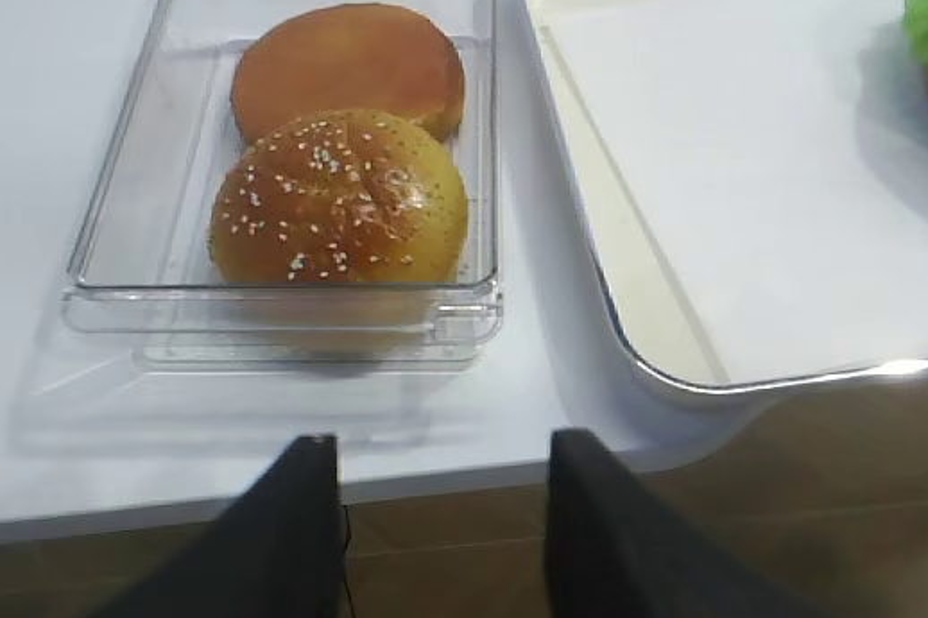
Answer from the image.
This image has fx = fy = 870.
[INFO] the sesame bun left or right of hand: left
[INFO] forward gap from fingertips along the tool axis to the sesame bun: 18.4 cm
